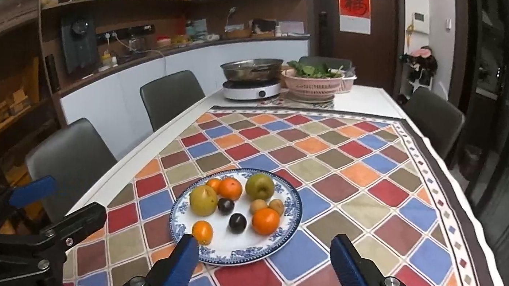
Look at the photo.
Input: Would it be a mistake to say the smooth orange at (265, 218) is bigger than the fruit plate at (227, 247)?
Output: yes
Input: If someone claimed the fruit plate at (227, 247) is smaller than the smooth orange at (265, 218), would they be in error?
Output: yes
